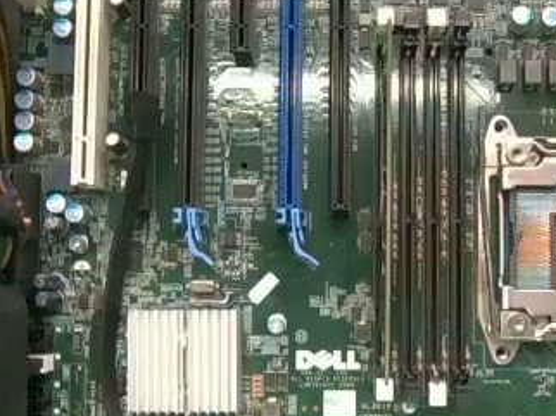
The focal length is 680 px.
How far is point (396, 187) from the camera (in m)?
0.283
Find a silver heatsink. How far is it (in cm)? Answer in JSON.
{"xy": [182, 351], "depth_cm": 27.5}
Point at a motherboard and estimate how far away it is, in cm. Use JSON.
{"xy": [423, 230], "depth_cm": 28.2}
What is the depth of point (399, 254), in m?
0.281
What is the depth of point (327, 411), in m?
0.280
